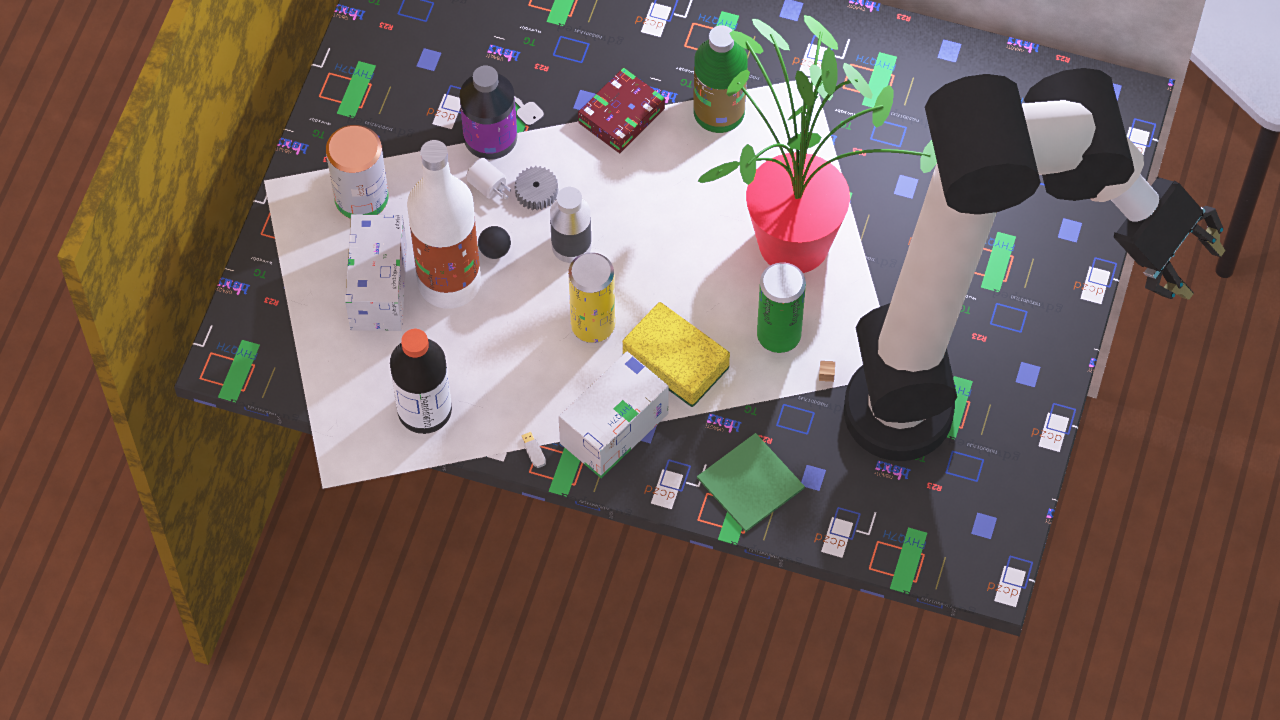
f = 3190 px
Camera distance of the box at 621,110, in m? A rough figure will do. Leave out the unit.
3.9

Camera distance of point 721,357, in m? A rough figure will do. Leave out the unit.
3.7

Camera distance of point 914,396, in m? A rough figure will do. Leave out the unit.
3.6

Camera distance of the can at 781,307, in m? A rough figure will do. Leave out the unit.
3.7

